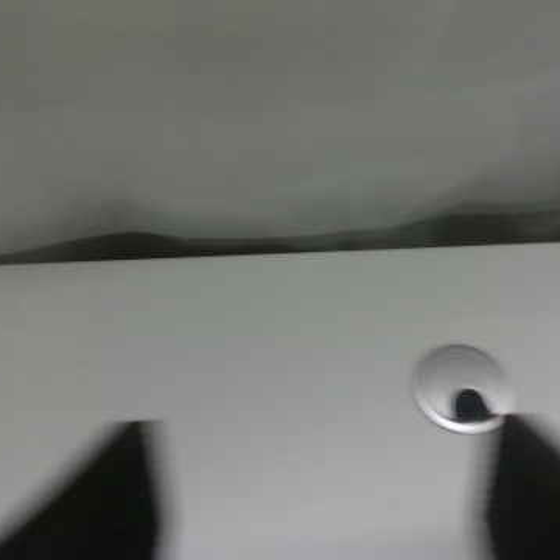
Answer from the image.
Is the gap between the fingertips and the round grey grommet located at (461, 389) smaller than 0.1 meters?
no
